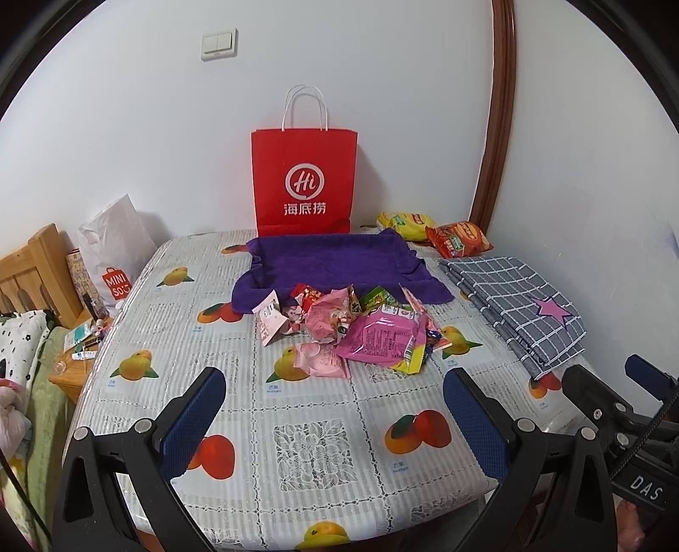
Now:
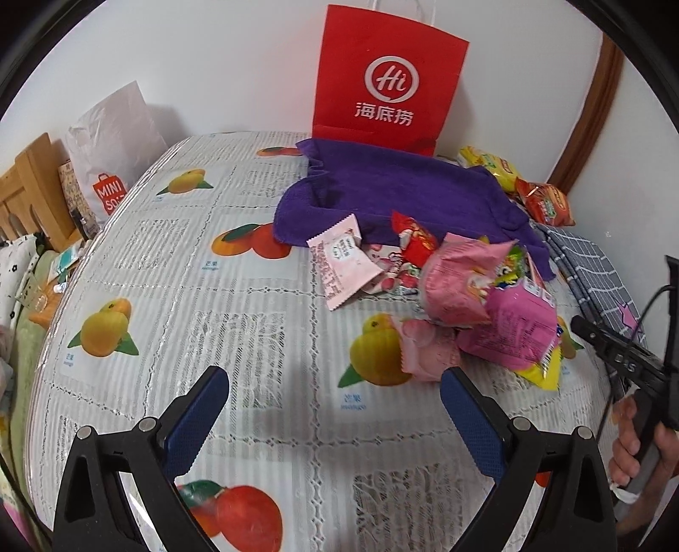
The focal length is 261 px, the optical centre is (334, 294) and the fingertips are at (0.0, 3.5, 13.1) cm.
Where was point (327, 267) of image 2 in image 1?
[261, 323]
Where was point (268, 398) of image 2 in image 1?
[229, 390]
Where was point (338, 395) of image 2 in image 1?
[265, 386]
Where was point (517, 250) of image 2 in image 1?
[381, 289]
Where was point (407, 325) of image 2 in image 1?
[302, 346]
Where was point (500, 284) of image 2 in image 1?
[368, 313]
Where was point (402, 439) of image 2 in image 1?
[302, 407]
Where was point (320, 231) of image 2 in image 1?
[258, 303]
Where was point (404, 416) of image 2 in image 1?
[304, 395]
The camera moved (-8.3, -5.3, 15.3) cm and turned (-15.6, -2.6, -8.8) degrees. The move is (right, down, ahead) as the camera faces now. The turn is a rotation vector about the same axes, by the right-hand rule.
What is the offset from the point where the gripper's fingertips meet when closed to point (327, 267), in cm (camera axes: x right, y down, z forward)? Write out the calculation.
Match in image 1: (261, 323)
Lens distortion: too large to triangulate
Estimated depth ≈ 22.3 cm
Right of the camera = (x − centre x) × depth ÷ focal length = (327 − 334) × 22.3 ÷ 261 = -0.6 cm
Down from the camera = (y − centre y) × depth ÷ focal length = (267 − 294) × 22.3 ÷ 261 = -2.3 cm
From the fingertips = (right, down, depth) − fingertips = (-0.6, -2.3, 22.3) − (0.0, 3.5, 13.1) = (-0.6, -5.8, 9.2) cm
Would the fingertips close on that exact spot? no
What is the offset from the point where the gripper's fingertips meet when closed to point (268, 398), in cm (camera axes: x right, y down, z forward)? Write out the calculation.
Match in image 1: (229, 390)
Lens distortion: too large to triangulate
Estimated depth ≈ 16.0 cm
Right of the camera ≈ -4.4 cm
Down from the camera ≈ 6.9 cm
From the fingertips = (right, down, depth) − fingertips = (-4.4, 6.9, 16.0) − (0.0, 3.5, 13.1) = (-4.4, 3.4, 2.9) cm
Would the fingertips close on that exact spot? no
